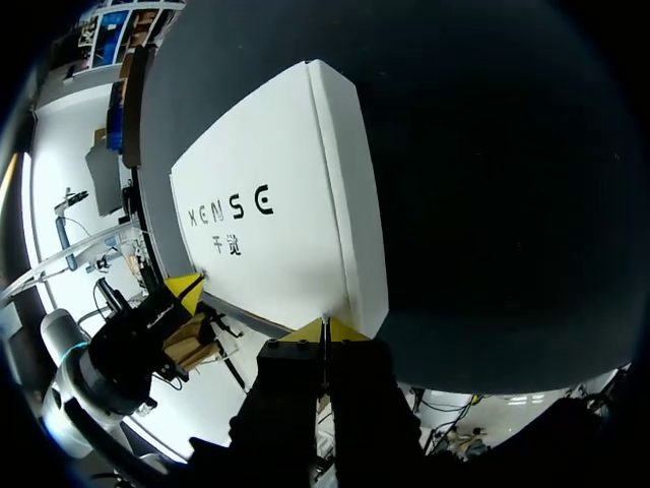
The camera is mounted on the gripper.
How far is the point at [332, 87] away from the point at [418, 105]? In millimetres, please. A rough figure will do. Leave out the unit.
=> 43
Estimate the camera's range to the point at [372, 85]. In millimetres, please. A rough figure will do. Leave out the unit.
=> 88
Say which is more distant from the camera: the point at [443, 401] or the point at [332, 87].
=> point at [443, 401]
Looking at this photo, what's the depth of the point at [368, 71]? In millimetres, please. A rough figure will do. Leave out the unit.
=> 86
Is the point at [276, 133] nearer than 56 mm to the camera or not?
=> nope
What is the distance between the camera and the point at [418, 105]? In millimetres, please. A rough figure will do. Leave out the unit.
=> 80
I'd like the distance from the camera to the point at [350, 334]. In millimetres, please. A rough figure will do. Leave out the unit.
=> 88
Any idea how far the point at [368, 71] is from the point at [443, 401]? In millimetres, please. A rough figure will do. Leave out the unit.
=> 1039
